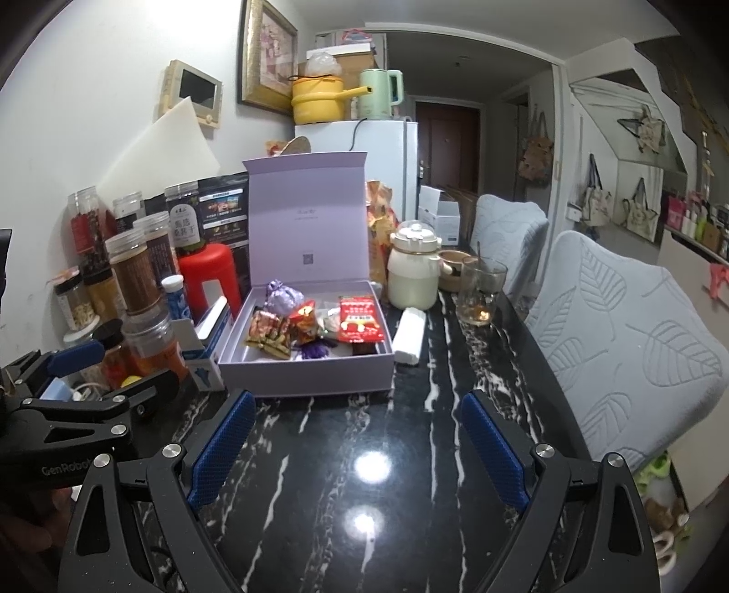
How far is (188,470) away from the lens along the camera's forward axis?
0.207 feet

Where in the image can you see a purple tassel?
[315, 351]

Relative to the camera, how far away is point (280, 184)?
0.480 meters

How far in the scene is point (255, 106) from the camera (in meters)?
0.759

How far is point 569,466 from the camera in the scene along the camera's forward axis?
2.36 inches

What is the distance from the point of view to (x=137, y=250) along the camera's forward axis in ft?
0.865

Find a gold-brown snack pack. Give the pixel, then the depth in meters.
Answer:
(270,333), 0.405 meters

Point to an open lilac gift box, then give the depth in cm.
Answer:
(310,374), 33.3 cm

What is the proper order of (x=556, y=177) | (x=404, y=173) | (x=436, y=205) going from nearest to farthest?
1. (x=436, y=205)
2. (x=404, y=173)
3. (x=556, y=177)

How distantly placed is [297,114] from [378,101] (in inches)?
13.37

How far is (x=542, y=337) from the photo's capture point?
46.5 cm

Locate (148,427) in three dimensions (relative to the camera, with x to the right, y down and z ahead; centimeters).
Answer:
(-28.2, 15.6, 27.6)

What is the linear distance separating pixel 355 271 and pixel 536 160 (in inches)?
84.79

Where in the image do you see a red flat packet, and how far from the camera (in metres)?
(360, 319), 0.394 metres

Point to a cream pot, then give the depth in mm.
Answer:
(415,269), 477 mm

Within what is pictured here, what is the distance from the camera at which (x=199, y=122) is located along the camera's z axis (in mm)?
512

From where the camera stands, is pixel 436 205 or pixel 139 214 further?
pixel 436 205

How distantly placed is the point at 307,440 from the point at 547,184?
233.1 centimetres

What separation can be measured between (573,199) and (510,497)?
7.200 ft

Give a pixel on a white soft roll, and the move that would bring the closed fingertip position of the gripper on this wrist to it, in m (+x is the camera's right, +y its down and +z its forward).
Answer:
[409, 335], offset (0.078, 0.002, 0.303)

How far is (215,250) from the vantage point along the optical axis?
0.411 meters

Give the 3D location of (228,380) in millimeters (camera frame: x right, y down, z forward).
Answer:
(-166, 88, 326)

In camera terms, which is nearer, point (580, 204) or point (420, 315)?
point (420, 315)
